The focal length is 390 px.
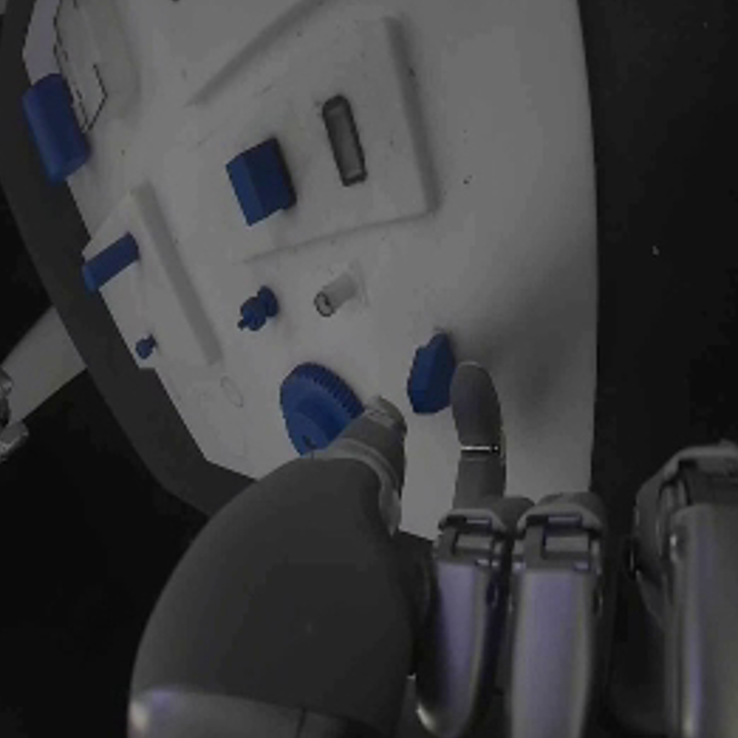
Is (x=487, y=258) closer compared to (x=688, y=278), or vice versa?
(x=688, y=278)

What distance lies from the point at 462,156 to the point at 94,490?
5.416 ft

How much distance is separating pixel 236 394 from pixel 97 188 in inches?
7.04

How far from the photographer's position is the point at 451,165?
0.118 m

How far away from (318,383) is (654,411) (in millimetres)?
155

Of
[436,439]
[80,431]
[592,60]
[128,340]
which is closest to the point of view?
[592,60]

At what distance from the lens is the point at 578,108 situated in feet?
0.289

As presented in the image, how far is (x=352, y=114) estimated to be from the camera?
0.391ft

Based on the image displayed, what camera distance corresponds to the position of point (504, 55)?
0.305 feet

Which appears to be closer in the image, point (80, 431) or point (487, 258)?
point (487, 258)

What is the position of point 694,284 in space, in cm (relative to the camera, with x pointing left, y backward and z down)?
(-9.7, -9.1, -2.6)

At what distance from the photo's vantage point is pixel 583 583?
5.3cm

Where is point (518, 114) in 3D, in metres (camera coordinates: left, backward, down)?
(-0.041, -0.099, -0.060)

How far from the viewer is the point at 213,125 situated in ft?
0.546

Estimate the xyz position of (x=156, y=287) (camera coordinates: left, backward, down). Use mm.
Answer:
(146, -247, -50)

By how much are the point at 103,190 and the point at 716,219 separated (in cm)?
35.7

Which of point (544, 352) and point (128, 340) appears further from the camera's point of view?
point (128, 340)

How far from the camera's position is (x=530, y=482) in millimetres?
159

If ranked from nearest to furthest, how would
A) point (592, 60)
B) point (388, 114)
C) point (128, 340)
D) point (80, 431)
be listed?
point (592, 60) < point (388, 114) < point (128, 340) < point (80, 431)

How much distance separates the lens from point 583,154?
0.304 ft

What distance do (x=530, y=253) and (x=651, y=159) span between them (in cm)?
4.4

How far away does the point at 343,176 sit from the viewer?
13.3cm

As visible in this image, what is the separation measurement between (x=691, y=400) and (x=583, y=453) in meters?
0.046
